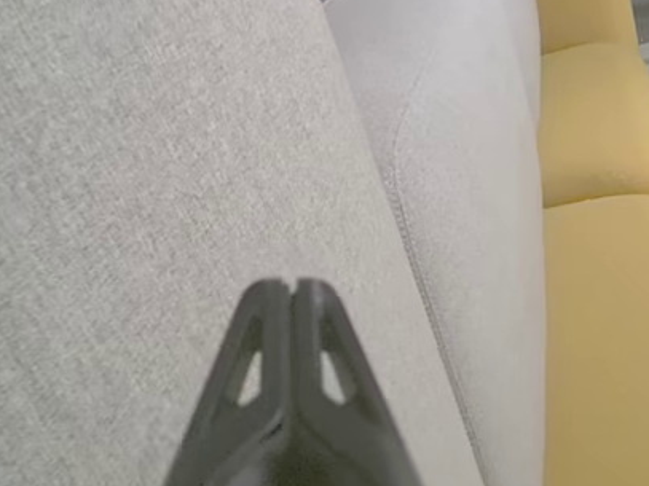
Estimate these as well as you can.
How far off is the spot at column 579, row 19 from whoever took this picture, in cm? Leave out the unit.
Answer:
271.7
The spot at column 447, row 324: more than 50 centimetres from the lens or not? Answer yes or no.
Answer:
yes
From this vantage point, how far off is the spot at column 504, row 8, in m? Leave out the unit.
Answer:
1.574
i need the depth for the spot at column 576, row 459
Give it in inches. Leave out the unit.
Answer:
41.6
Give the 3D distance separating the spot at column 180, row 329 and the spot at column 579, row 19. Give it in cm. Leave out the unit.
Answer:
277.6
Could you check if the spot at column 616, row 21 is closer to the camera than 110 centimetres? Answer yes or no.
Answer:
no
